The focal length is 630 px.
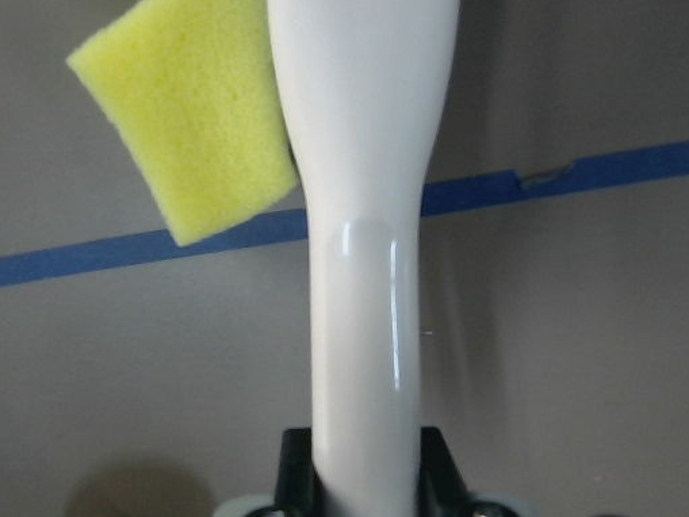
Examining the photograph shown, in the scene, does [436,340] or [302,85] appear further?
[436,340]

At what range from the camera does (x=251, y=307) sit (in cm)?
20.3

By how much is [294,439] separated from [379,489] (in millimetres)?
26

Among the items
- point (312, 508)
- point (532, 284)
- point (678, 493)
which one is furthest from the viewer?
point (678, 493)

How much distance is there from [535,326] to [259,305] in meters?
0.09

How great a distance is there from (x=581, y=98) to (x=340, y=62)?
0.282 feet

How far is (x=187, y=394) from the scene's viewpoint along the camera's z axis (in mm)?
214

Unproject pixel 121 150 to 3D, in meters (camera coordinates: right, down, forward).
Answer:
(-0.069, -0.033, 0.189)

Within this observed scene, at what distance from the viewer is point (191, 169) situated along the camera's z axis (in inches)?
6.04

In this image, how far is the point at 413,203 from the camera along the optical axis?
0.14m

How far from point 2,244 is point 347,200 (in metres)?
0.13

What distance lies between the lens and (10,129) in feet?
0.62

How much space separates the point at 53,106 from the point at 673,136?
18.2 cm

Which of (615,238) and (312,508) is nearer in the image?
(312,508)

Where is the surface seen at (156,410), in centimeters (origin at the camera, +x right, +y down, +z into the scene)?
(-6.5, 5.3, 21.6)

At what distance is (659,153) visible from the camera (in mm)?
184

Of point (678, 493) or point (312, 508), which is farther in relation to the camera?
point (678, 493)

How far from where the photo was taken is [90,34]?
0.588 ft

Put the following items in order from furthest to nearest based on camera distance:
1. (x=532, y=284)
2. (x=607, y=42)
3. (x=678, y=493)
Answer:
(x=678, y=493) → (x=532, y=284) → (x=607, y=42)

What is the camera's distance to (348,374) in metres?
0.13

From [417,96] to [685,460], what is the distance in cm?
16.1

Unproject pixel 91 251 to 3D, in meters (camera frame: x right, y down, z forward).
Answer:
(-0.082, -0.002, 0.199)

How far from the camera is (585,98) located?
18.0 centimetres
